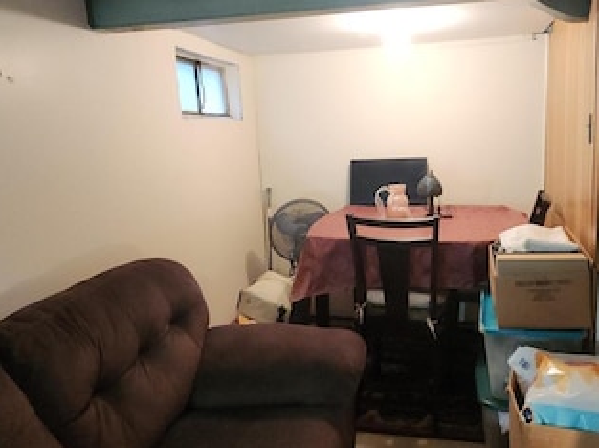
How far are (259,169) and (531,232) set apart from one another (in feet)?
7.87

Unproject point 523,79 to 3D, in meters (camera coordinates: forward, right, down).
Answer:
(3.08, 1.63, -1.04)

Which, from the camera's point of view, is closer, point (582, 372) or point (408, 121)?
point (582, 372)

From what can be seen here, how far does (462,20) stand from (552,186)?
115cm

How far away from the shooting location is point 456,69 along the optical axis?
324 centimetres

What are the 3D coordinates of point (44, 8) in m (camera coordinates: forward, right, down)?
(1.84, -0.90, -0.79)

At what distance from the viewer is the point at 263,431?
155 cm

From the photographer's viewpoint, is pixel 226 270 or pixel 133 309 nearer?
pixel 133 309

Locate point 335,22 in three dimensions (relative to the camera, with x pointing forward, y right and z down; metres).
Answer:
(2.59, 0.24, -1.15)

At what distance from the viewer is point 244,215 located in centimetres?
349

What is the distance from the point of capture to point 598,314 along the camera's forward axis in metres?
1.59

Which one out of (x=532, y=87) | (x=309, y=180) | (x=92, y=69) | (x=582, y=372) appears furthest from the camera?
(x=309, y=180)

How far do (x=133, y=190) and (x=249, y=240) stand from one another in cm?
142

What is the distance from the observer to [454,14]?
2.44 m

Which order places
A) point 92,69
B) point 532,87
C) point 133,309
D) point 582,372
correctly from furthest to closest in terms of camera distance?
point 532,87 → point 92,69 → point 133,309 → point 582,372

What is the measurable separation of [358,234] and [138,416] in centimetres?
132

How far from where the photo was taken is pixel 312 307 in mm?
2882

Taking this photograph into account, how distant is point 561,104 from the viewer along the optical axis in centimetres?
235

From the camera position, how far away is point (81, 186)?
76.6 inches

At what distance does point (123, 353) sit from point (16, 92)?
949 millimetres

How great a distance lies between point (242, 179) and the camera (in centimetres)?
348

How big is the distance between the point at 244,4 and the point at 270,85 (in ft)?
6.27

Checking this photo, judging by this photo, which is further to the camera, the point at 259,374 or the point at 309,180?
the point at 309,180
